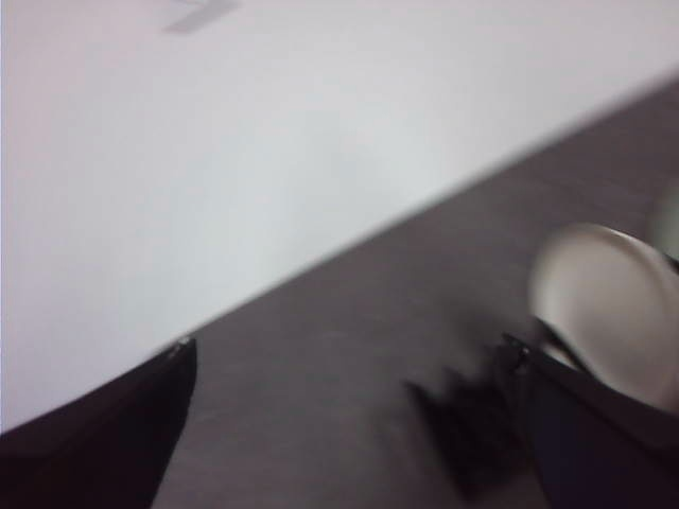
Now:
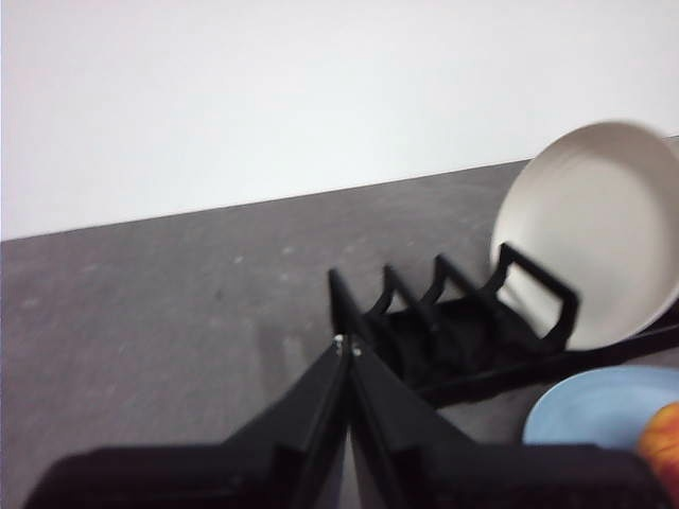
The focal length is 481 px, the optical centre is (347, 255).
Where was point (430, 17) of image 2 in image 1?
[454, 64]
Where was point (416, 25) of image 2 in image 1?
[443, 77]
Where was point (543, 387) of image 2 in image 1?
hidden
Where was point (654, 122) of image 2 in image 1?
out of view
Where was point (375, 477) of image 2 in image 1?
on the gripper
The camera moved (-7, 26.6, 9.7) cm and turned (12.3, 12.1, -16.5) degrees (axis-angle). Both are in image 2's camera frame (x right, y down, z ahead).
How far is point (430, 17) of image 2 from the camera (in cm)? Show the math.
In image 1: (454, 64)
Lens distortion: small
With the camera's turn undone = (454, 64) rotated by (-12.3, -12.1, 16.5) degrees = (380, 199)
Shift in y = 199 - 17 = 182 px
Pixels from centre = 199 - 255 = -56 px
Depth = (focal length * move down - pixels from centre * move ahead) / shift = (481 * 26.6 - (-56) * 9.7) / 182 = (12794.6 - (-543.2)) / 182 = 13337.8 / 182 = 73.3 cm
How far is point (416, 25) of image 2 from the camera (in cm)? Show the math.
In image 1: (443, 77)
Lens distortion: small
With the camera's turn undone = (443, 77) rotated by (-12.3, -12.1, 16.5) degrees = (368, 207)
Shift in y = 207 - 25 = 182 px
Pixels from centre = 207 - 255 = -48 px
Depth = (focal length * move down - pixels from centre * move ahead) / shift = (481 * 26.6 - (-48) * 9.7) / 182 = (12794.6 - (-465.6)) / 182 = 13260.2 / 182 = 72.9 cm
